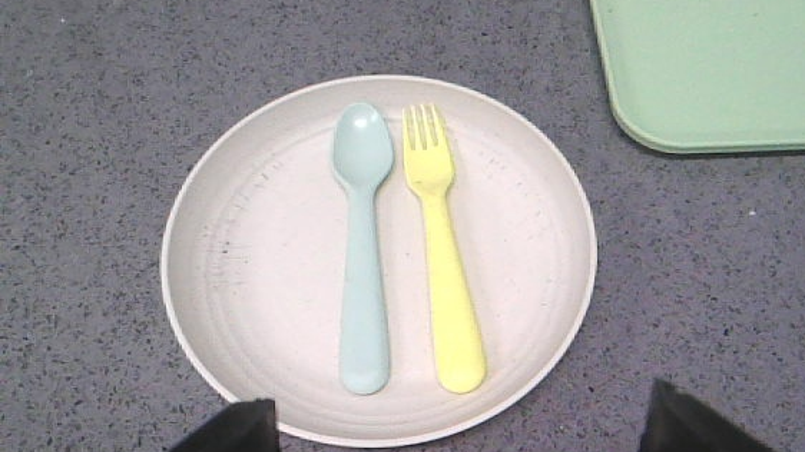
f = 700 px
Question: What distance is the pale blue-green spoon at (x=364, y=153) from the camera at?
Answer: ~36.8 centimetres

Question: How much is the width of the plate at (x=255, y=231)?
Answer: ~19.4 centimetres

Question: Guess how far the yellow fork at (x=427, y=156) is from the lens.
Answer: ~37.2 centimetres

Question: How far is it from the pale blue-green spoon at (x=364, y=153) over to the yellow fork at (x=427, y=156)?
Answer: ~3.3 centimetres

